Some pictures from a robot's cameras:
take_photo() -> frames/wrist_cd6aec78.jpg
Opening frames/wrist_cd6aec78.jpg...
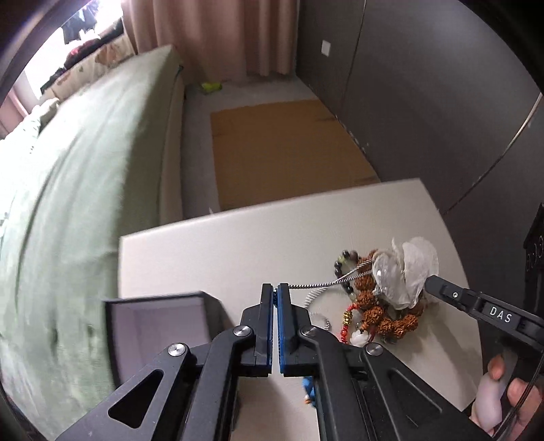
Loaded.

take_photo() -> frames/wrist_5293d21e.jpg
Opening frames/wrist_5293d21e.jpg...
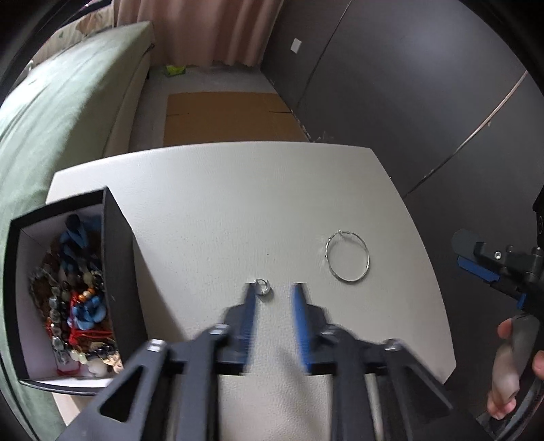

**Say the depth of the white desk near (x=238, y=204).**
0.180 m

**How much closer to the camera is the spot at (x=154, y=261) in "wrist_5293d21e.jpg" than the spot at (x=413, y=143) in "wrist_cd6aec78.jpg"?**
0.416 m

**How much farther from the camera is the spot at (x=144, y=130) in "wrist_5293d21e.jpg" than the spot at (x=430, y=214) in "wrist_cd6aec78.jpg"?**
0.481 m

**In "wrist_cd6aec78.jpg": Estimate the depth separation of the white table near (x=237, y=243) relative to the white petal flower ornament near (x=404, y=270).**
0.045 m

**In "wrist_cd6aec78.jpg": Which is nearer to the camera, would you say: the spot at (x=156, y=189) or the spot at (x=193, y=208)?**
the spot at (x=156, y=189)

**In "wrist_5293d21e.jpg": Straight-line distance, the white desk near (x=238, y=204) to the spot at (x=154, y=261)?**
0.086 m

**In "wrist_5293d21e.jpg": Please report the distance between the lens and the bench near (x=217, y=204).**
0.174 m

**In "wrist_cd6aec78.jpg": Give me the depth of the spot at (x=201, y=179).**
0.809 m

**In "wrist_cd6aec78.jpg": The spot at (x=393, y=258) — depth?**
0.183 m

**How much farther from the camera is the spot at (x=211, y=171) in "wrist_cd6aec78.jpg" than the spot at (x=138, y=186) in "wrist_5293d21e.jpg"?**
0.669 m

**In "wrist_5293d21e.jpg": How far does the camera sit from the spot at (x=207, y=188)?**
0.178 m

